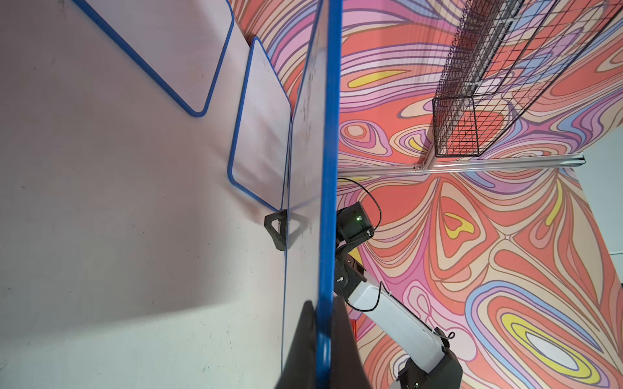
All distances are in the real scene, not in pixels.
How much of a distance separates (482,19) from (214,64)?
0.471 m

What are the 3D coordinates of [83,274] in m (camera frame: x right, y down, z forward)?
(-0.177, 0.060, 0.167)

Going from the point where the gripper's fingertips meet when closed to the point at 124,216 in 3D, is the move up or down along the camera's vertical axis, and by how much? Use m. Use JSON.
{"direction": "up", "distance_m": 0.029}

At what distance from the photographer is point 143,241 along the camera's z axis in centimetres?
21.3

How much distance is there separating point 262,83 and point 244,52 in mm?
71

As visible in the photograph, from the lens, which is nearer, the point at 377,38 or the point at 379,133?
the point at 377,38

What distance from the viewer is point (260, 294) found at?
42.5 cm

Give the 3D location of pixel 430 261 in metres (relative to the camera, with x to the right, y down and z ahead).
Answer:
(0.425, 0.239, 0.788)

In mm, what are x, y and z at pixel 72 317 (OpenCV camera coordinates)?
(-178, 88, 160)

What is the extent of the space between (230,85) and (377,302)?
18.01 inches

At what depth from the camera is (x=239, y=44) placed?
38.5 cm

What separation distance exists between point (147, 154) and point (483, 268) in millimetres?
955

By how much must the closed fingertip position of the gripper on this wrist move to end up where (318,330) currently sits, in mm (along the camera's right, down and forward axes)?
(2, -5, -20)

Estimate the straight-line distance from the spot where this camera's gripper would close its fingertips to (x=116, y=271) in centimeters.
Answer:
19.6

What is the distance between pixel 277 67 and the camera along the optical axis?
0.515 metres

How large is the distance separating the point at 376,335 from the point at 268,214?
0.603 meters

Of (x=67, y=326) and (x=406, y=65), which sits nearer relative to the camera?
(x=67, y=326)

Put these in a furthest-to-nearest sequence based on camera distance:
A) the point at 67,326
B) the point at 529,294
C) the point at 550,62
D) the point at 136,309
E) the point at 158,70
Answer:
the point at 529,294 → the point at 550,62 → the point at 158,70 → the point at 136,309 → the point at 67,326

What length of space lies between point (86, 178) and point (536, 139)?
1.072 metres

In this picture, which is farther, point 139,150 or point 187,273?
point 187,273

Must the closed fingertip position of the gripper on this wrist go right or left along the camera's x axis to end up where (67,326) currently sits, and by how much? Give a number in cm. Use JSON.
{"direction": "left", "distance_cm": 17.8}

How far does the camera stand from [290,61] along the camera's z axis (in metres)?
0.501

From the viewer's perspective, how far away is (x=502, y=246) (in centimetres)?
74.6

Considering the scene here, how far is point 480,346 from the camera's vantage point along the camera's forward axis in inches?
26.64

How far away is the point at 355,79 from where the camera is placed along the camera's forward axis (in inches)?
21.30

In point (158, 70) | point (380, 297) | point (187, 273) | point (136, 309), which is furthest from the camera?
point (380, 297)

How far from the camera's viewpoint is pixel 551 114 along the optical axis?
614 mm
